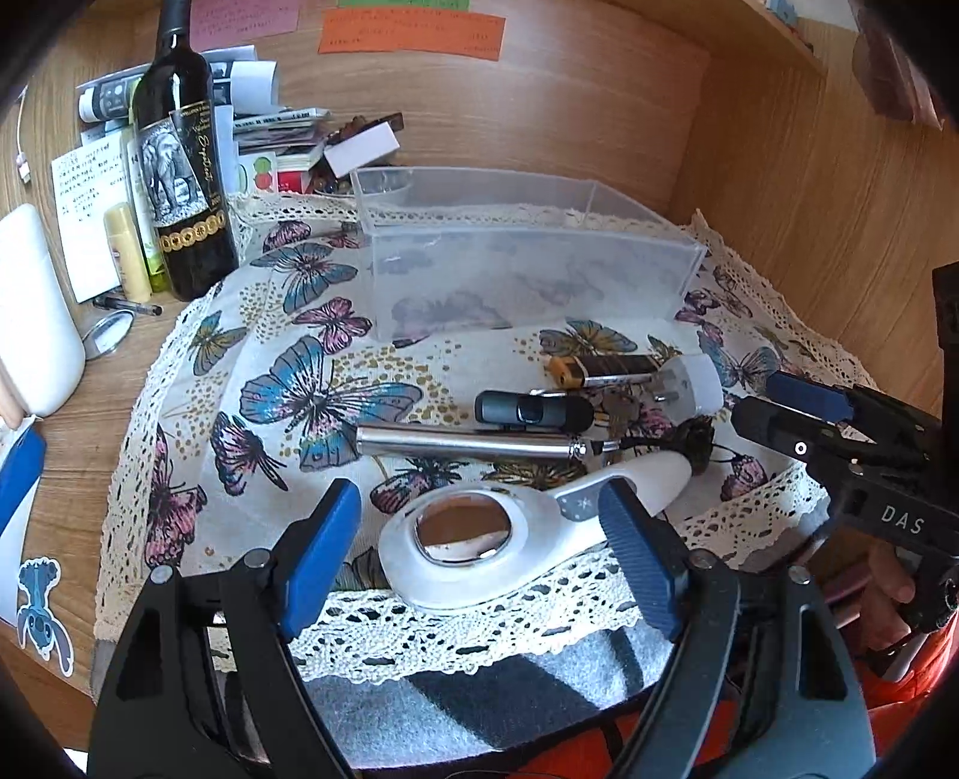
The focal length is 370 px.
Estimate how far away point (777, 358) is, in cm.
25.0
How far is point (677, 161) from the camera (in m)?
0.434
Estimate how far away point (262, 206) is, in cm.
26.5
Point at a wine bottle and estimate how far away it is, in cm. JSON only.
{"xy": [187, 209], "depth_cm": 18.7}
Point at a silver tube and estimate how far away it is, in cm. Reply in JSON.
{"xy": [374, 439], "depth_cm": 15.5}
